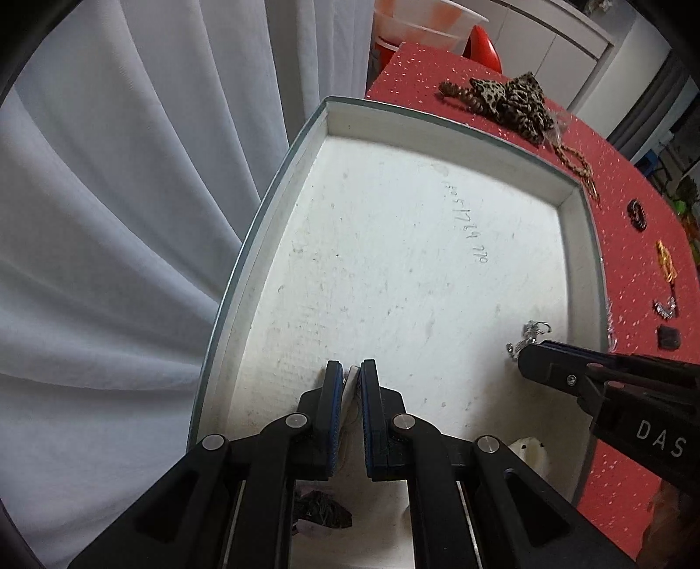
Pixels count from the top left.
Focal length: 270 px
Prompt: Tell me if point (516, 421) is nearer to the camera than 5.7 cm.
Response: Nope.

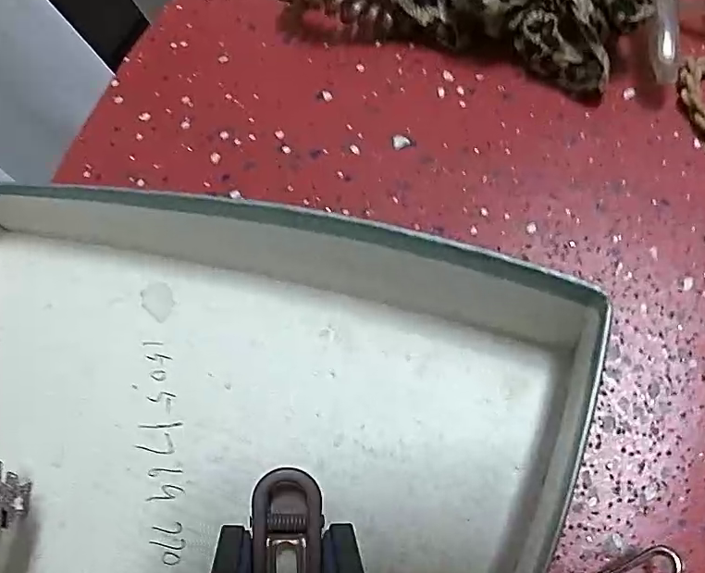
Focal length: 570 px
Prompt: Tell me if point (580, 159) is nearer to the camera than 10 cm.
Response: Nope.

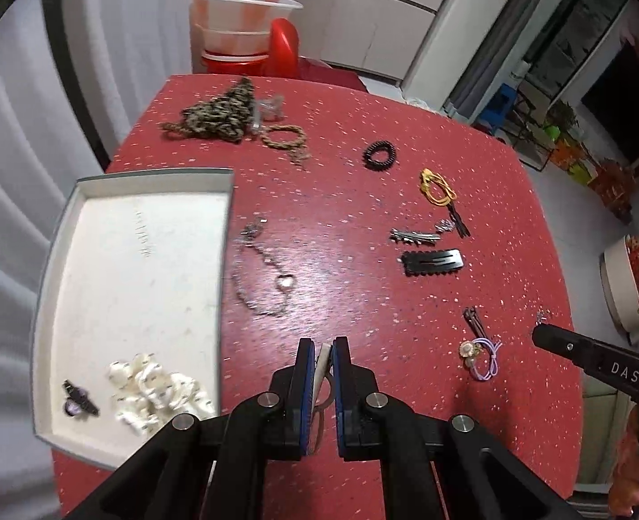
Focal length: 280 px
Prompt: Tell me if point (278, 181) is nearer to the camera than 20 cm.
Response: Nope.

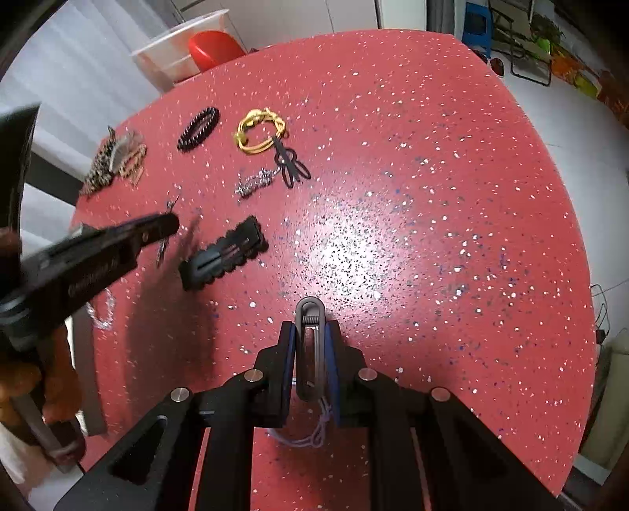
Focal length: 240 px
Prompt: Tell me if point (278, 66) is nearer to the camera than 10 cm.
Response: Nope.

